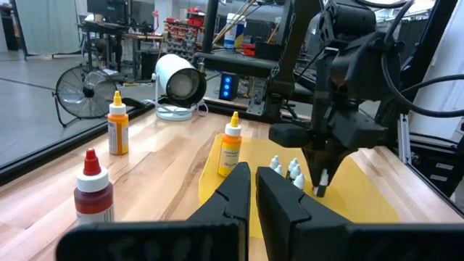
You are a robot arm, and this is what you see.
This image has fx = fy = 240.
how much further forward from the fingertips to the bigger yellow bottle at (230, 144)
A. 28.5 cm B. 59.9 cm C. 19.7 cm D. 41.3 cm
A. 28.5 cm
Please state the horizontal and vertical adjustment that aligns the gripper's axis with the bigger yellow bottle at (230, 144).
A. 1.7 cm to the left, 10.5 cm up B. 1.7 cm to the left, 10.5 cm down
B. 1.7 cm to the left, 10.5 cm down
